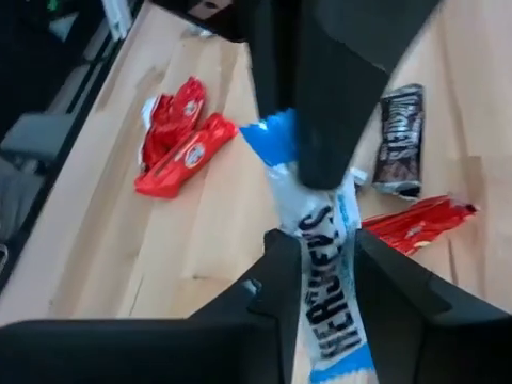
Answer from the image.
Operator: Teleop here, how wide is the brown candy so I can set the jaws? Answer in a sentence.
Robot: The brown candy has a width of 2.5 centimetres.
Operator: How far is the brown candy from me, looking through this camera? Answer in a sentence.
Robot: The depth of the brown candy is 22.3 centimetres.
